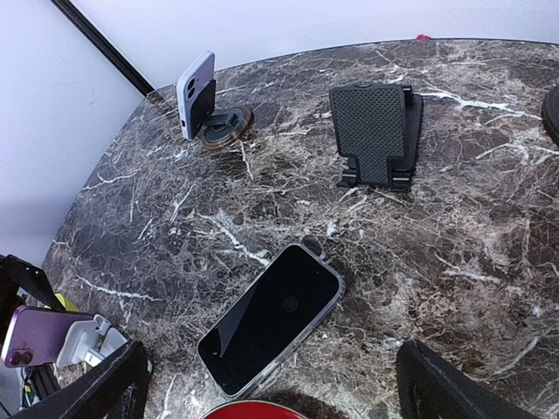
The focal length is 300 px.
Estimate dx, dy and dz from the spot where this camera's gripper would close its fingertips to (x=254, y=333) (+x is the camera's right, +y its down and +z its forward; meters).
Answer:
(-0.015, 0.057, 0.156)

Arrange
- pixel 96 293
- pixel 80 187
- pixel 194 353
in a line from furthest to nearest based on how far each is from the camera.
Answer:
pixel 80 187
pixel 96 293
pixel 194 353

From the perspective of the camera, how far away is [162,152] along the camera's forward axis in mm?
538

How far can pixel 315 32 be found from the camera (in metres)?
0.469

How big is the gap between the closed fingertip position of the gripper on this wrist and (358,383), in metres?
0.145

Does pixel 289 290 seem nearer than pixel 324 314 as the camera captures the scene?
No

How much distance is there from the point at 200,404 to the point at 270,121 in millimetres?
366

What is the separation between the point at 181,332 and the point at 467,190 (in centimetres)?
32.1

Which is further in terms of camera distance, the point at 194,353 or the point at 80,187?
the point at 80,187

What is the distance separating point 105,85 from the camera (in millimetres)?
740

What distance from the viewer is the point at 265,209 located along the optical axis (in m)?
0.333

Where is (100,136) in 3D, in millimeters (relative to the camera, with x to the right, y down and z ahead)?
(-496, -214, 756)

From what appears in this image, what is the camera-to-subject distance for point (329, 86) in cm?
39.5

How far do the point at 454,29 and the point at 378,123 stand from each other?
11.50 inches

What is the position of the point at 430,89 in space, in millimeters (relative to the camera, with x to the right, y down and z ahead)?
(190, -145, 305)

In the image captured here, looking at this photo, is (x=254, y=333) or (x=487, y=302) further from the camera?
(x=254, y=333)

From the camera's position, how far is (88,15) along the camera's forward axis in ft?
2.007

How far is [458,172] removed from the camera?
241 mm

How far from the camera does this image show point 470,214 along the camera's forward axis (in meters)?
0.217

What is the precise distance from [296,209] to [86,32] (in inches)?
32.49

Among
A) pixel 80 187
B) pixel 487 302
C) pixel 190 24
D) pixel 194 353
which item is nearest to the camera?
pixel 487 302

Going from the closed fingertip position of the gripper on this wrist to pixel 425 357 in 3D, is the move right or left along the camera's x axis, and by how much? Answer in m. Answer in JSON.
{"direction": "right", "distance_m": 0.047}

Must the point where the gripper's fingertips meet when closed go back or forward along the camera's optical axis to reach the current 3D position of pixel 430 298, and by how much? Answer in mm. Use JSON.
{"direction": "forward", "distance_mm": 109}

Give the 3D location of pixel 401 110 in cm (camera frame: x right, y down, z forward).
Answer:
(10.7, -8.2, 22.3)

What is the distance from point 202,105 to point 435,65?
0.337m

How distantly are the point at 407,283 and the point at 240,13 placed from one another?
54.0 centimetres

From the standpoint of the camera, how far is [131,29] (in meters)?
0.625
